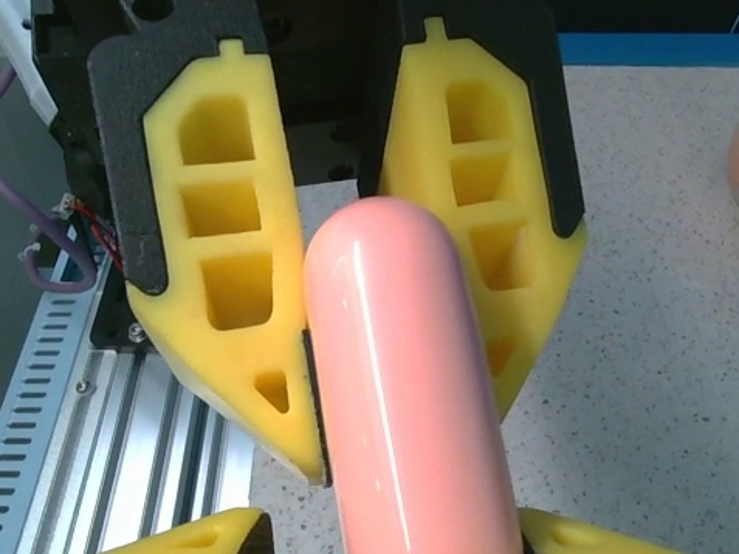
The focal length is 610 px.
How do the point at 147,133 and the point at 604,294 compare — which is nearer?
the point at 147,133

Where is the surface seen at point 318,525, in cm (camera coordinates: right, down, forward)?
(-3.0, 14.7, 35.1)

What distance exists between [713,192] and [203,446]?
462 mm

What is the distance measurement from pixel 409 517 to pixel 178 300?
1.68 inches

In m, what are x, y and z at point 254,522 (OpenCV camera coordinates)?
(-0.016, 0.034, 0.082)

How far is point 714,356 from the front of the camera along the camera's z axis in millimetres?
421

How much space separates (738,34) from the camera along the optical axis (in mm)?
685

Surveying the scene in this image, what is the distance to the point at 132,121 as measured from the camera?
0.284 feet

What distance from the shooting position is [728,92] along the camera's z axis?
1.994 feet

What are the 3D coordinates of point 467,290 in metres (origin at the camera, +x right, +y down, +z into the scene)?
(0.012, 0.002, 0.078)

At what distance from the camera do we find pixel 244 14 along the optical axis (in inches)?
3.62

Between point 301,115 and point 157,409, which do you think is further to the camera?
point 157,409

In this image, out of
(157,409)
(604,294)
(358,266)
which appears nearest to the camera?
(358,266)

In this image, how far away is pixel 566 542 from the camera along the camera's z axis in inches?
2.98

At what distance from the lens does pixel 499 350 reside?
0.09 m

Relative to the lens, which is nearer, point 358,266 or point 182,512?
point 358,266

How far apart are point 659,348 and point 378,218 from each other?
40.8cm

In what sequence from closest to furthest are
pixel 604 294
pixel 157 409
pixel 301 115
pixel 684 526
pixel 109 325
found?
1. pixel 301 115
2. pixel 684 526
3. pixel 157 409
4. pixel 109 325
5. pixel 604 294

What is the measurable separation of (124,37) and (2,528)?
0.37 meters

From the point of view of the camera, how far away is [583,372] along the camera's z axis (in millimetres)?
414

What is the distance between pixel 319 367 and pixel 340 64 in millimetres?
70

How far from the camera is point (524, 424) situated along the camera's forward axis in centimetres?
39.0

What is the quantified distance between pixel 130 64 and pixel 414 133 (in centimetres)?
4.2
